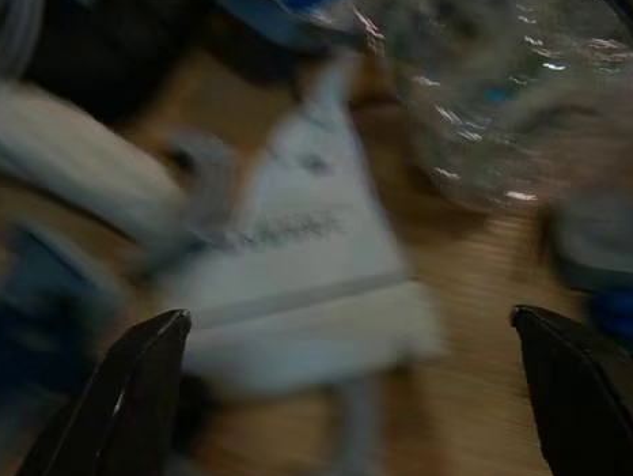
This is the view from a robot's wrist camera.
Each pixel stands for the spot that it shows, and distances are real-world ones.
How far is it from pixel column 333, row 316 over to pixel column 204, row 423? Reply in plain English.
Straight-line distance, pixel column 333, row 316 to pixel column 204, row 423: 46 millimetres.

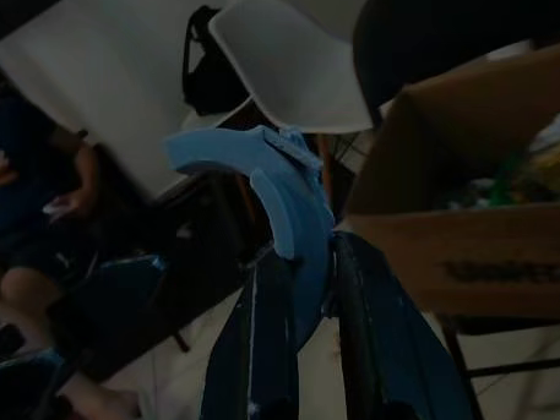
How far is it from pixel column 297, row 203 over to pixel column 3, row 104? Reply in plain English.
Straight-line distance, pixel column 297, row 203 to pixel column 3, row 104: 1491 millimetres.

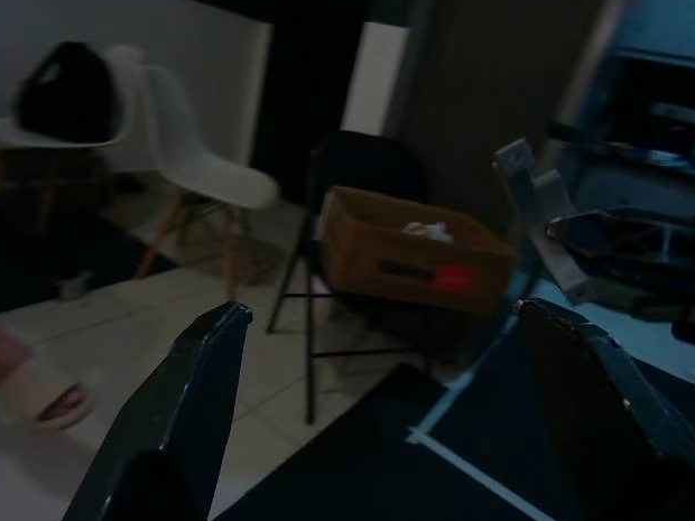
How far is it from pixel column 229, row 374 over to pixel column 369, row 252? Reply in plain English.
Straight-line distance, pixel column 229, row 374 to pixel column 369, row 252: 916 millimetres.

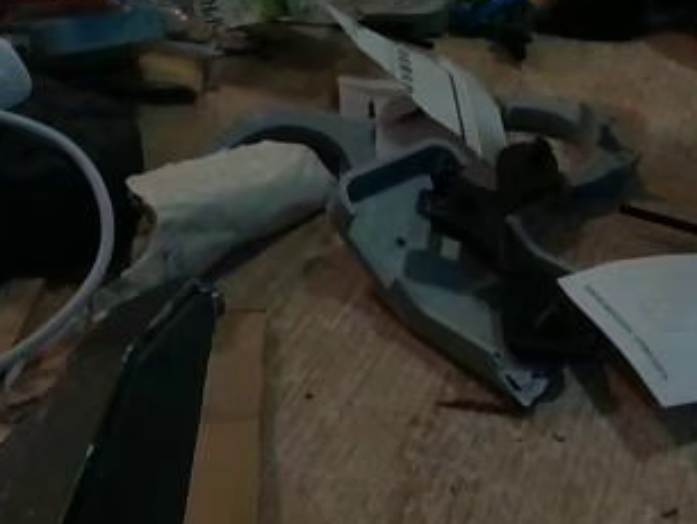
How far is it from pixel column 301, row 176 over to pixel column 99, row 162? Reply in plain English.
Straight-line distance, pixel column 301, row 176 to pixel column 99, row 162: 64 millimetres.

